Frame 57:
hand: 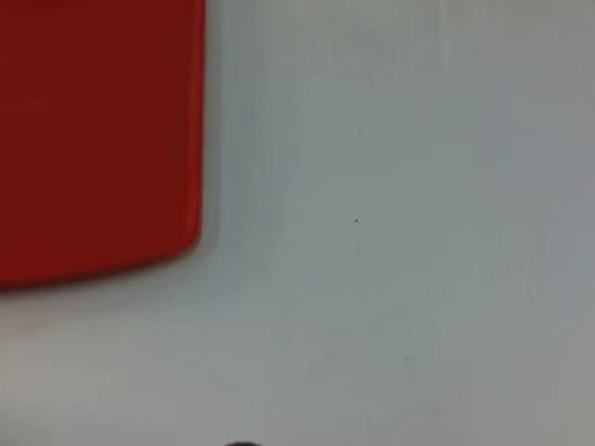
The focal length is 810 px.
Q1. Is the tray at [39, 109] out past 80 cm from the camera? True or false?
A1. False.

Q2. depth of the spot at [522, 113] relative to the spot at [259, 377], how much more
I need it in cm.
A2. 14.7 cm.

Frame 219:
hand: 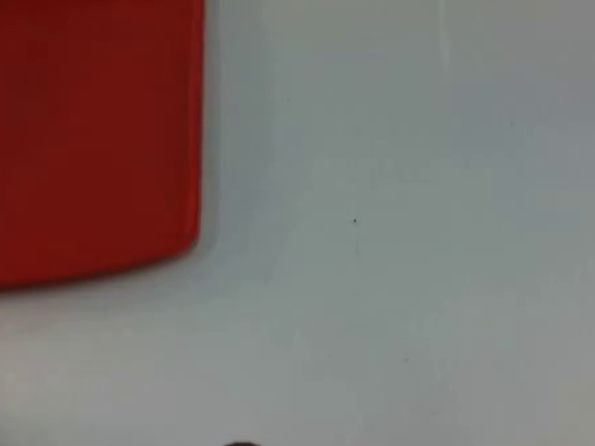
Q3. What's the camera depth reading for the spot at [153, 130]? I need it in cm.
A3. 59.7 cm.

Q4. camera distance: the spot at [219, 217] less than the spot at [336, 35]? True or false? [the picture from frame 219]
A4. True.

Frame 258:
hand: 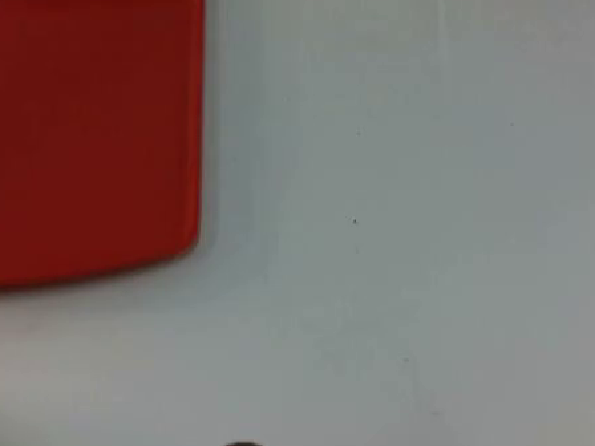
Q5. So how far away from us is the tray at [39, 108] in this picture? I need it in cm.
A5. 62.1 cm.

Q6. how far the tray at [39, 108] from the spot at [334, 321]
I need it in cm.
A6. 29.8 cm.

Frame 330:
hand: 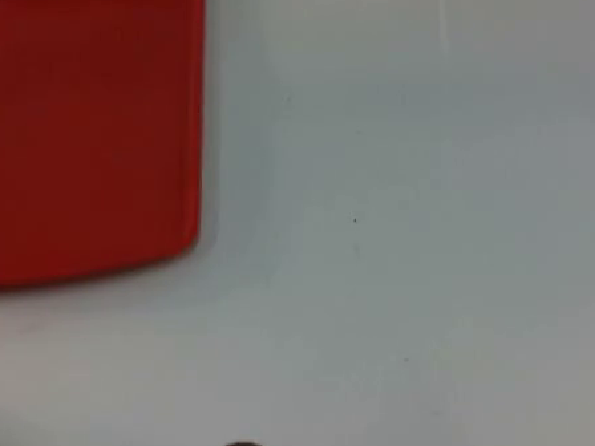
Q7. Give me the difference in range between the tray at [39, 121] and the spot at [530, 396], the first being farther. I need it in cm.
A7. 17.6 cm.

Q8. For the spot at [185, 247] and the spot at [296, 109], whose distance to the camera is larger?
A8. The spot at [296, 109].

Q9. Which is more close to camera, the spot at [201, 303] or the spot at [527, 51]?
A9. The spot at [201, 303].

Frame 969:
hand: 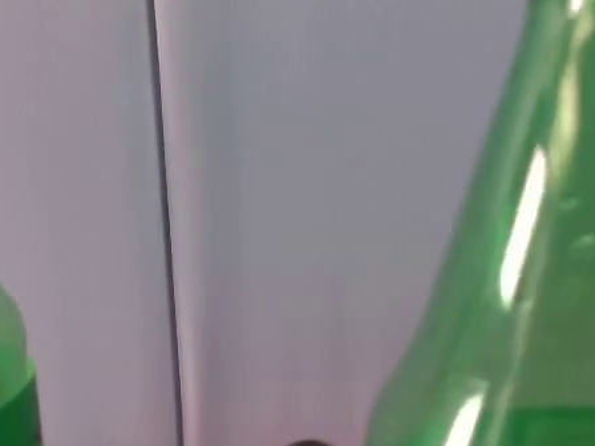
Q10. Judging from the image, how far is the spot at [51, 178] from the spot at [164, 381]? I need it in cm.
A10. 9.9 cm.

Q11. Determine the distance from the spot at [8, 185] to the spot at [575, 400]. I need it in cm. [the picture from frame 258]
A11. 39.2 cm.

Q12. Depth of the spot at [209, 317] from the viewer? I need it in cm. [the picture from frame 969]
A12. 34.0 cm.

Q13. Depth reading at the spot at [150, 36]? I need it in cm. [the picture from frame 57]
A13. 68.0 cm.

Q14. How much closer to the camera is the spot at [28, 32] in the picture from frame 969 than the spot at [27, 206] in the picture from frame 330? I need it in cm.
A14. 22.5 cm.

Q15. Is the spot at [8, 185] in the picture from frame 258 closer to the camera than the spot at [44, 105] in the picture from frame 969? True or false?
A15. False.

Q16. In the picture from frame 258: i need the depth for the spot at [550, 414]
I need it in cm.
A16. 42.6 cm.

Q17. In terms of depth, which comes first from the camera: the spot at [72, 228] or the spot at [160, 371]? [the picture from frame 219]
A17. The spot at [160, 371].

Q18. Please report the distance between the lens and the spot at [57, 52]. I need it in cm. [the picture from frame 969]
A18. 32.4 cm.

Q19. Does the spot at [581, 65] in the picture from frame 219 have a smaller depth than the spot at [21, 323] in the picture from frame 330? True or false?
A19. False.

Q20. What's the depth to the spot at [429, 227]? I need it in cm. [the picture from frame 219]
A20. 52.2 cm.

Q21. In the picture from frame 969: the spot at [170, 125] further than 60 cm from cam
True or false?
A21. False.

